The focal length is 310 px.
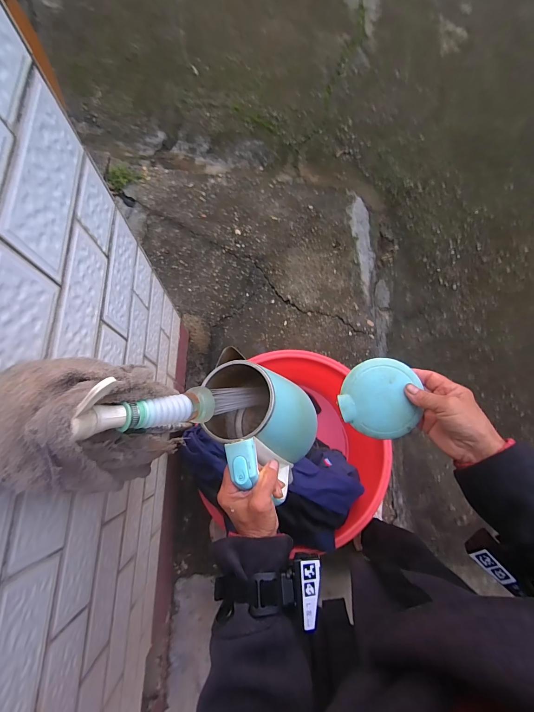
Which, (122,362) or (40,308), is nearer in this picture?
(40,308)

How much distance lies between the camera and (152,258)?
1242 millimetres

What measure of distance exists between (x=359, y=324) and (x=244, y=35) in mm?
1701

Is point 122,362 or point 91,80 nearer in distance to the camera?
point 122,362

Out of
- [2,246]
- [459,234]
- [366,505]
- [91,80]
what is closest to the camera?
[2,246]

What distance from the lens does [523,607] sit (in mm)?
170

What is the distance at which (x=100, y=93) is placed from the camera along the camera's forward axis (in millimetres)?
1565

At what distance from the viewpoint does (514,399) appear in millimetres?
1255

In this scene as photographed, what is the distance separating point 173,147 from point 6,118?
1.538m

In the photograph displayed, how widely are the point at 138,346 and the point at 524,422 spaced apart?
1.442 meters

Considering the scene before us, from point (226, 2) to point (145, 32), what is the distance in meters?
0.495

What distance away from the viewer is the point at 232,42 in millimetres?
1646

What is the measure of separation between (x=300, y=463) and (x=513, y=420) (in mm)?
963

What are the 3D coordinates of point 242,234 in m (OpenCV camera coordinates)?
(-0.107, -0.524, 1.328)

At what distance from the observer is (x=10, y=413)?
0.214 metres

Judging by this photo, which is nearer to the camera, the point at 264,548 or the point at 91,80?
the point at 264,548

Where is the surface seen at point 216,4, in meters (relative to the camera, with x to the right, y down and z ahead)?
(-0.270, -1.885, 1.656)

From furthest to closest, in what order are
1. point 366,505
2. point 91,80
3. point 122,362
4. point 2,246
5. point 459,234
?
1. point 91,80
2. point 459,234
3. point 366,505
4. point 122,362
5. point 2,246

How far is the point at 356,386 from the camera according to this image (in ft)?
1.301

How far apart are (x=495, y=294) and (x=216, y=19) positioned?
2.000m

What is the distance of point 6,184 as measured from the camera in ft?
0.914

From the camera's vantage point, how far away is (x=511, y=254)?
4.542 ft

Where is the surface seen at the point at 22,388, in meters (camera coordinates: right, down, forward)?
(-0.175, 0.023, 0.220)
